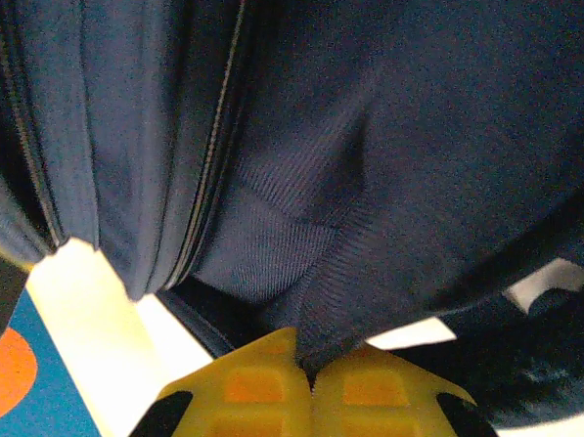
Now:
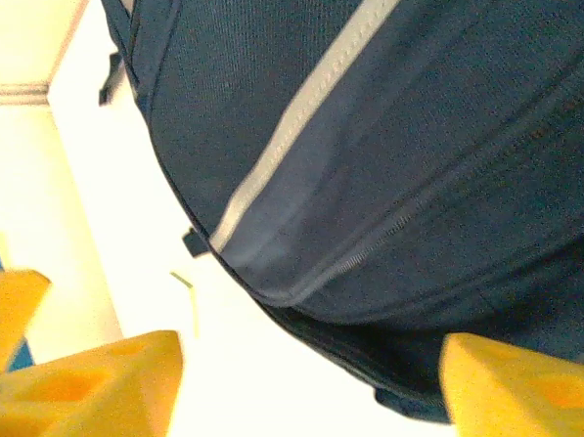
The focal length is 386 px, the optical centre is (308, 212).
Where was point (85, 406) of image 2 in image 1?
on the gripper
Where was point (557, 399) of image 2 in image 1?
on the gripper
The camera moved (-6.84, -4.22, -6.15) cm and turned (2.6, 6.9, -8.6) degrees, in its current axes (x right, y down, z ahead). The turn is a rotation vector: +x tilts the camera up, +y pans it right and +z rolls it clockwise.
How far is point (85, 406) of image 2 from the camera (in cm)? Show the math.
Match in image 1: it moves with the camera, so can't triangulate
Depth by eye ≈ 6.0 cm
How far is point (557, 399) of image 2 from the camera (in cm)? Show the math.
Match in image 1: it moves with the camera, so can't triangulate
Depth by eye ≈ 7.1 cm
